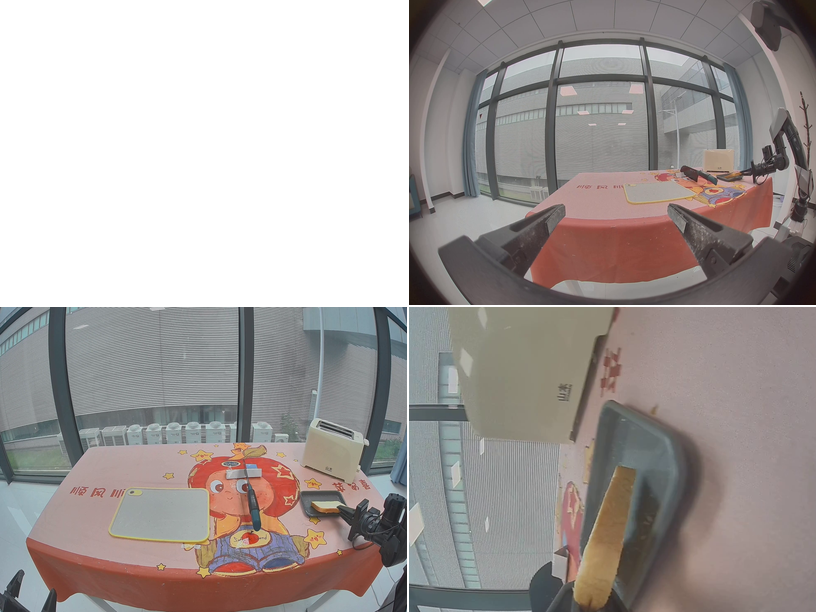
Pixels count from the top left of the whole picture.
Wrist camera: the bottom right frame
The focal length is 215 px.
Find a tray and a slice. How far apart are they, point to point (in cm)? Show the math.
Tray: at (660, 464), depth ≈ 10.2 cm
Slice: at (608, 530), depth ≈ 8.3 cm
Difference across the image ≈ 3.8 cm
Depth difference = 10.2 − 8.3 = 1.9 cm
Total distance = √(difference across the image² + depth difference²) = √(3.8² + 1.9²) = 4.2 cm
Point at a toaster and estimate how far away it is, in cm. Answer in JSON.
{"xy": [525, 358], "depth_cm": 20.2}
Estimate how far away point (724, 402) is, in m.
0.067
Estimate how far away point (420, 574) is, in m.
1.390
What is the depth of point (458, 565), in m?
1.441
